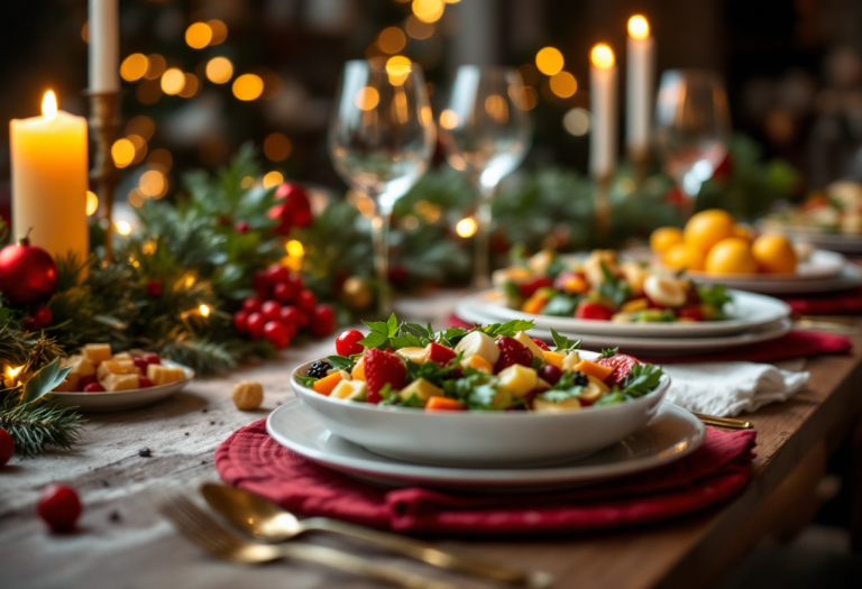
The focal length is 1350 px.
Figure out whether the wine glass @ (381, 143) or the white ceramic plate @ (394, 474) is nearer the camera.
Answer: white ceramic plate
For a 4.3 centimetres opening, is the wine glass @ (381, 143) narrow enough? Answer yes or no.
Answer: no
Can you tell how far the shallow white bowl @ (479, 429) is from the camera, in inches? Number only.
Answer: 29.5
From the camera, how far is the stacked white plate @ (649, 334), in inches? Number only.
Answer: 45.2
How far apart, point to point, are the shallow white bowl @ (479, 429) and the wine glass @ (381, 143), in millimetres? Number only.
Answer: 622
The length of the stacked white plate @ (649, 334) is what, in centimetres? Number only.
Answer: 28.4
